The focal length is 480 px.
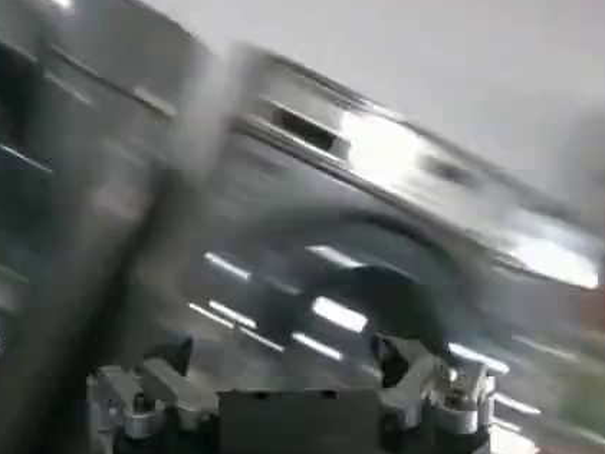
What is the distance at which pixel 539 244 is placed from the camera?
872mm

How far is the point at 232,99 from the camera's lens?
0.708 meters

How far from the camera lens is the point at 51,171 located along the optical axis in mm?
645

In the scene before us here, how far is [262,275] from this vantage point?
2.371 ft

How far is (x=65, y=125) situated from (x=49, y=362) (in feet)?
1.147

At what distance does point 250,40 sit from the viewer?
0.715 metres

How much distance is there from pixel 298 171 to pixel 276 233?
10.0 centimetres

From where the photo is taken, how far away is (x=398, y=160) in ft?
2.507

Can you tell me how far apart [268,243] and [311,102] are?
0.225 meters

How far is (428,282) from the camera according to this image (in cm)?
80.6

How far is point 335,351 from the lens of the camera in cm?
76.1

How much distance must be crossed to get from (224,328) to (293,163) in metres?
0.271

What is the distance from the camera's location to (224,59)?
71.1cm

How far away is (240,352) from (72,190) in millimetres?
344

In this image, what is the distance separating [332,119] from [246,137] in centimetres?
13.7

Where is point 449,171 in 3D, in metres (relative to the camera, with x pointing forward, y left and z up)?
(0.800, -0.237, 0.090)

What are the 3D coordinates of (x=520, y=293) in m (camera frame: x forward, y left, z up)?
(0.868, -0.383, -0.118)

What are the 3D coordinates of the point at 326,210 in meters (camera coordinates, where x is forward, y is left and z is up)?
(0.736, -0.035, 0.025)
